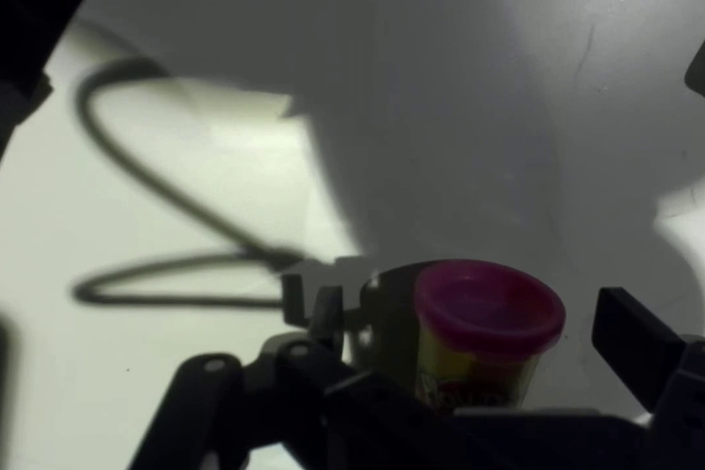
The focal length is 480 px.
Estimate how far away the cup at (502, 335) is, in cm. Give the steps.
True size ~ 4.6 cm
Edge pixels: (419, 337), (560, 335)
Size in the image = sqrt((560 - 419)**2 + (337 - 335)**2) = 141 px
Distance from the camera = focal length * true size / size in the image = 480 * 4.6 / 141 = 15.7 cm
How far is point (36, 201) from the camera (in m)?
0.172
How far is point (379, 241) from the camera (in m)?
0.185
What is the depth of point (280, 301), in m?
0.191
